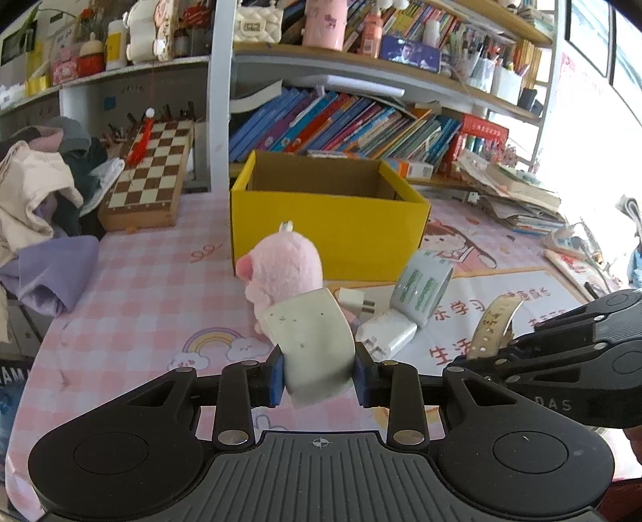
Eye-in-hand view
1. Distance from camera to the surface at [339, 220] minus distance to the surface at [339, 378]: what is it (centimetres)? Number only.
21.6
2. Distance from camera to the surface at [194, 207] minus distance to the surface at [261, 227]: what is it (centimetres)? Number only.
19.7
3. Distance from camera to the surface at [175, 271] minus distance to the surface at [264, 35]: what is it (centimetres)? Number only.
-7.5
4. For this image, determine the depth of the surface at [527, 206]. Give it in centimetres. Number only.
61.8
